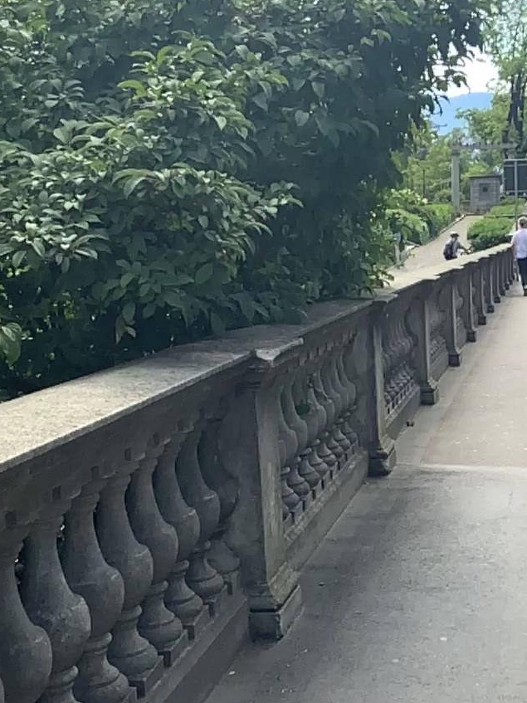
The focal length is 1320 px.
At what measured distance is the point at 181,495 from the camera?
4094mm

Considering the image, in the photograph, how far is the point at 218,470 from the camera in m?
4.47

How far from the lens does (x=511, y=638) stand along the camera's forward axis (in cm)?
444

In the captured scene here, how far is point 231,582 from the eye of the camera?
15.0 feet

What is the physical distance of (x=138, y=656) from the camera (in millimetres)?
3695

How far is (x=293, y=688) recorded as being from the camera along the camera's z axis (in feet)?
13.4
